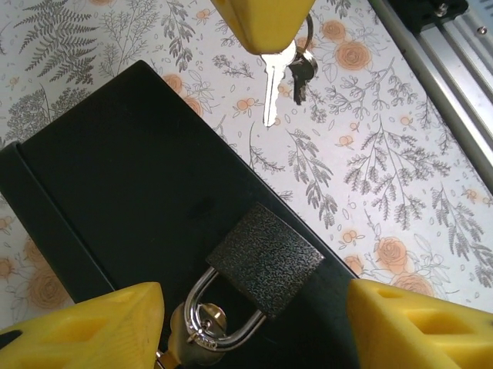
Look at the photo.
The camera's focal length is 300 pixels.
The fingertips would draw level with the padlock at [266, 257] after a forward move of 13 millimetres.
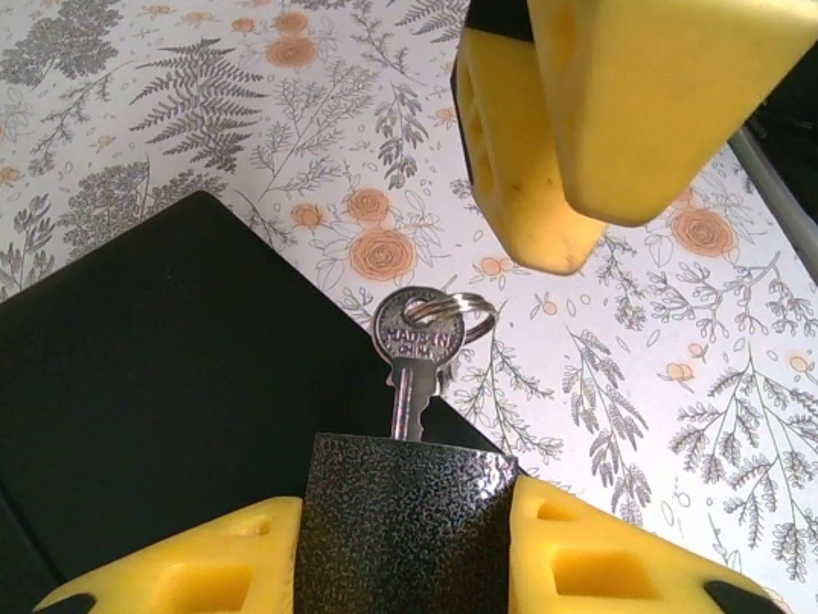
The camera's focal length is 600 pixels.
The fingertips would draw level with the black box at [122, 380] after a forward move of 31 millimetres.
